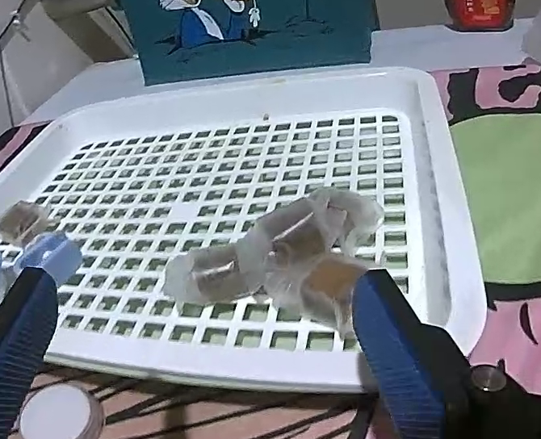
The spot at (56,387) — depth? In cm, please. 20.6cm
Compared with the spot at (183,415), is the spot at (295,37) farther from the camera? Yes
the depth at the small round white lid at (60,420)? In cm, please. 19.1cm
The spot at (312,140): more than 20cm from the lens or not? Yes
